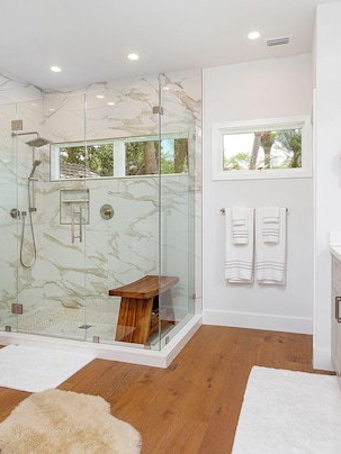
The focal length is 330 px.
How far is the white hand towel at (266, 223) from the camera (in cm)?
315.4
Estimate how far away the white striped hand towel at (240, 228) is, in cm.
322.5
